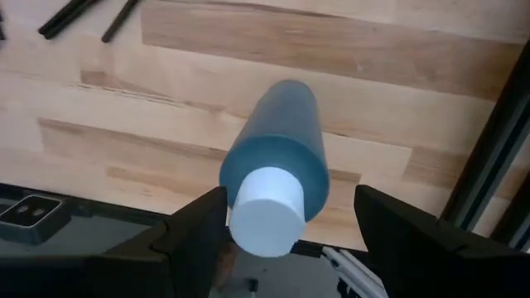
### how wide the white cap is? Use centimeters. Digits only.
2.4

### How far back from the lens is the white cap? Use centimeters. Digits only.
8.8

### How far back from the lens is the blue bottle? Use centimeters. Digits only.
9.8

